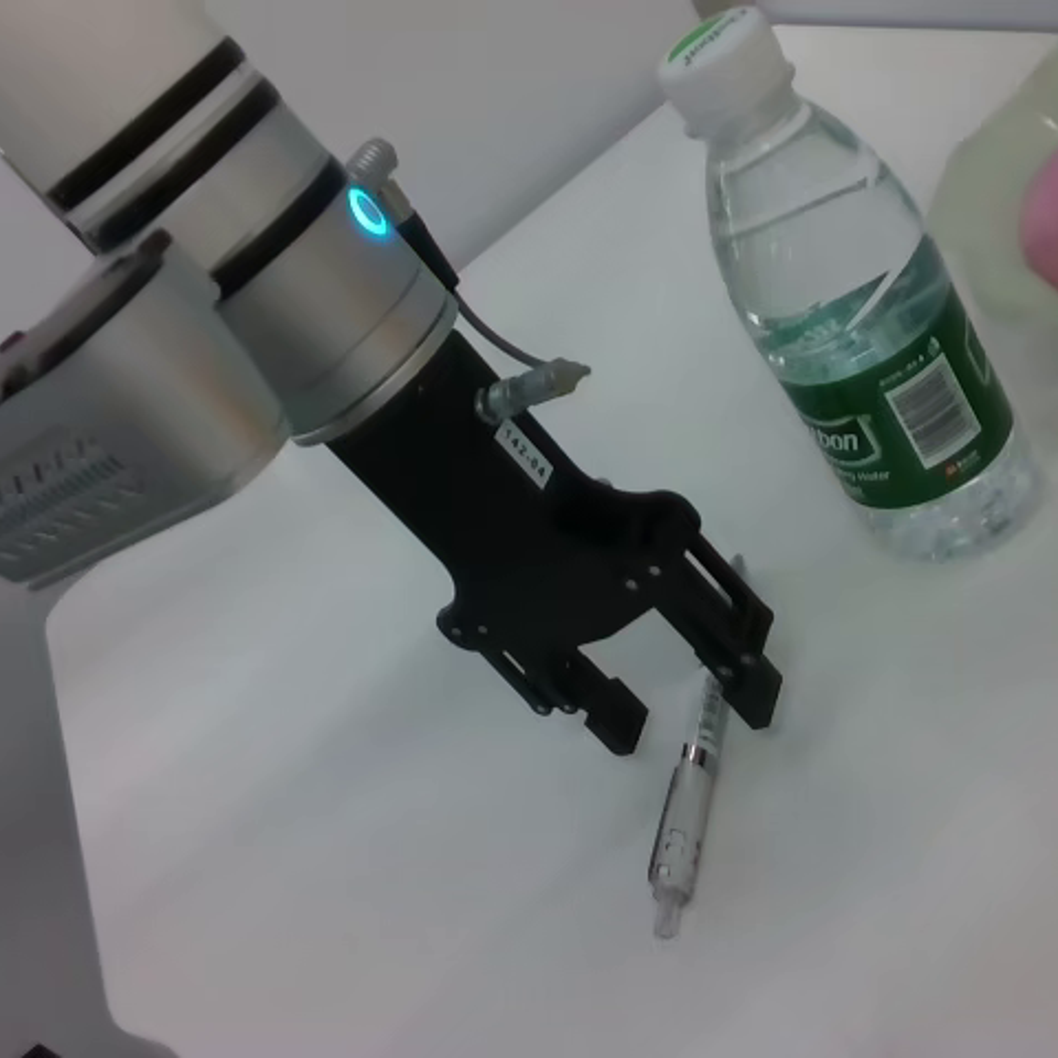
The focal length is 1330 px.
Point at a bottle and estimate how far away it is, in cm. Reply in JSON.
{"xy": [858, 333], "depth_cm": 37.9}
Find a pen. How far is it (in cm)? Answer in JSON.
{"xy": [684, 810], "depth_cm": 40.4}
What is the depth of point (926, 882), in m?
0.352
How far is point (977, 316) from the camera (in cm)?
52.4
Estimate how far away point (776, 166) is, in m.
0.363
